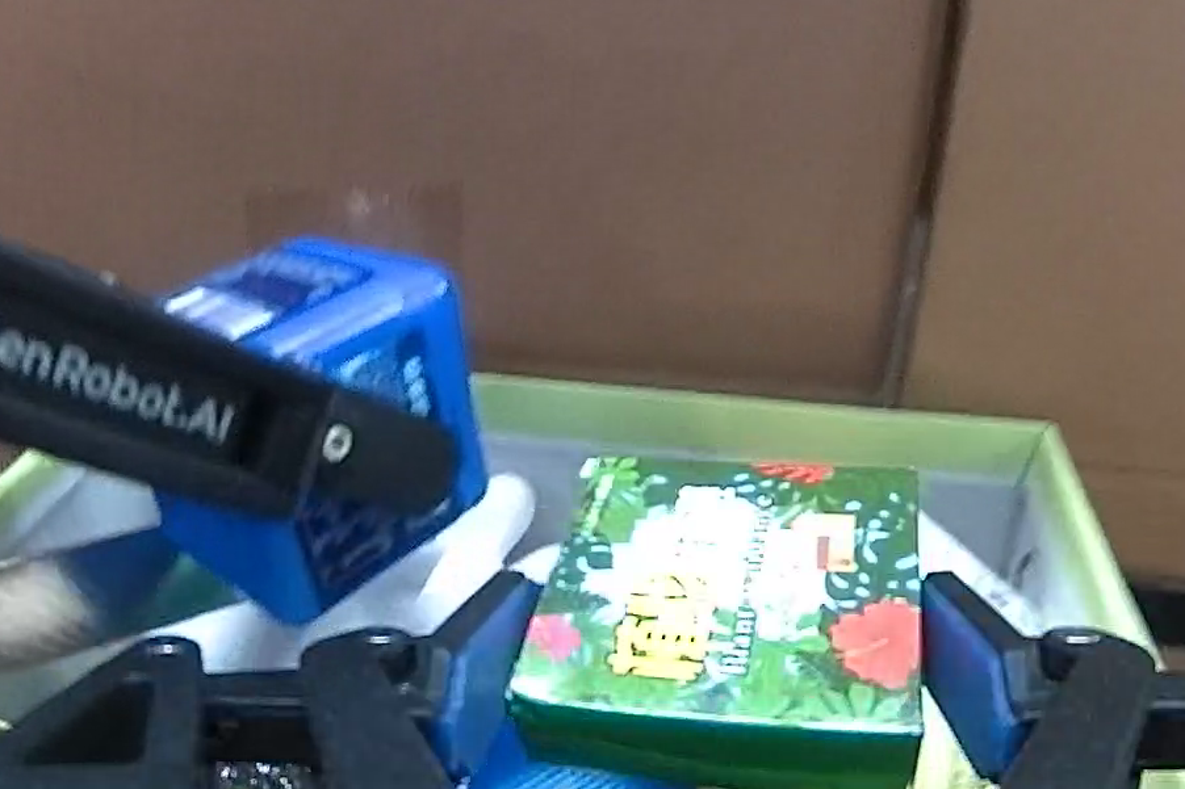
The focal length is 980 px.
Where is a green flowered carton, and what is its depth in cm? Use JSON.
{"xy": [732, 618], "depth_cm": 11.9}
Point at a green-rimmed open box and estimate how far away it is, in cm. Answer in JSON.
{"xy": [1093, 540], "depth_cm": 21.9}
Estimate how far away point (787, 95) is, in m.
0.25
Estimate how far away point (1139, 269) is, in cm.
25.8
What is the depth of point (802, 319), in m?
0.28
